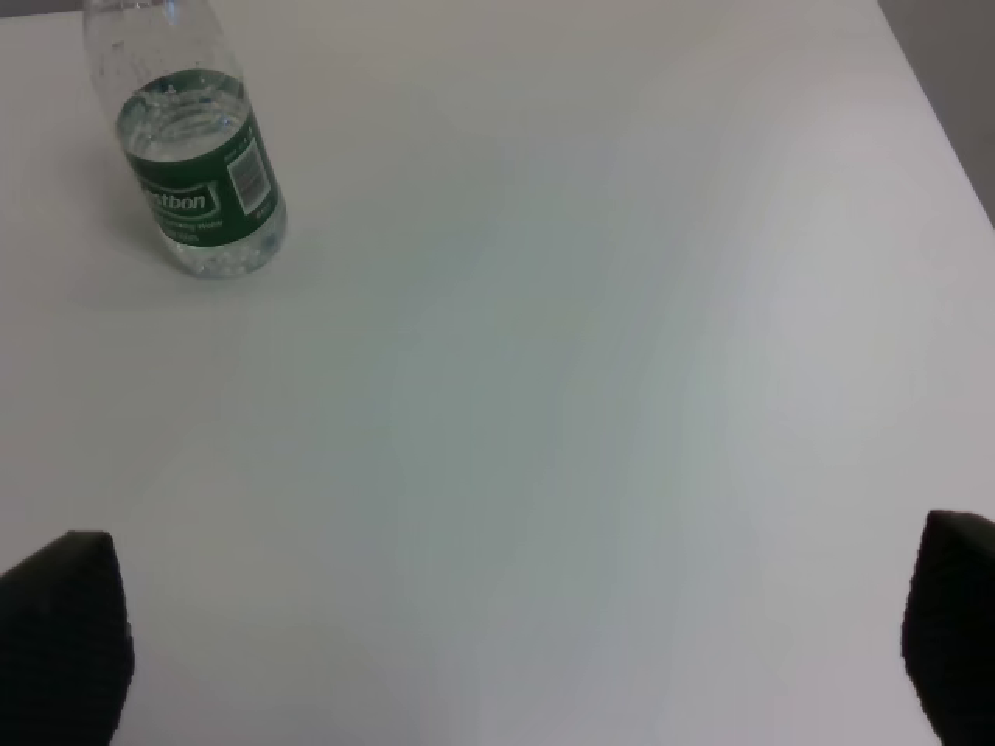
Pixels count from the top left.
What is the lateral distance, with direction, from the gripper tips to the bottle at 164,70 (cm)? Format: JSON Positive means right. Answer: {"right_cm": -14}
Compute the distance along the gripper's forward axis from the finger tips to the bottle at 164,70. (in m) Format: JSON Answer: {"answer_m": 0.30}
